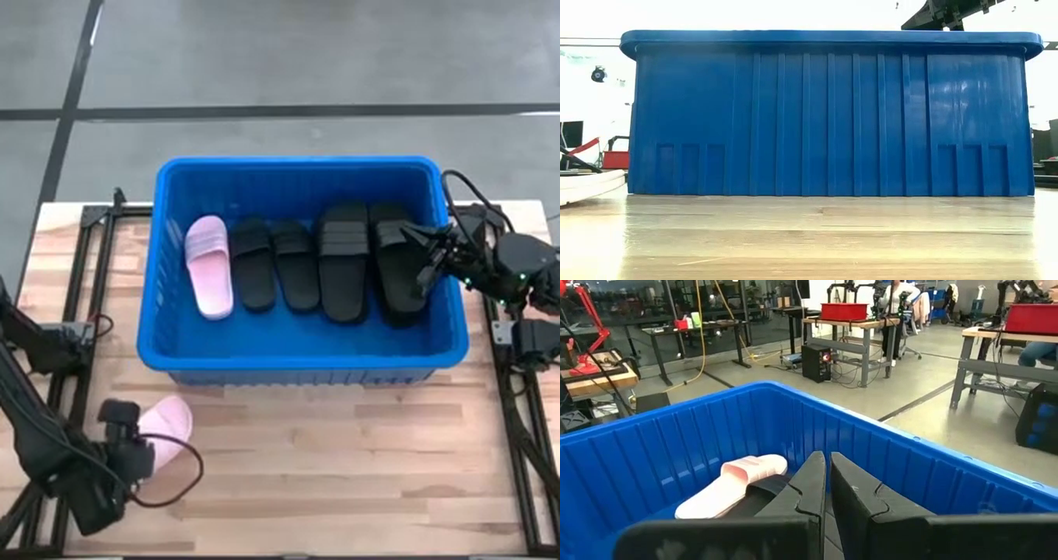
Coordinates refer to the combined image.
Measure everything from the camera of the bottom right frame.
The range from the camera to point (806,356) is 387.0 centimetres.
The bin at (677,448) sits 46.2 centimetres from the camera.
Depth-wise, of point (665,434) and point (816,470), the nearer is point (816,470).
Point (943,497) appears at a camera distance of 31.4 centimetres.
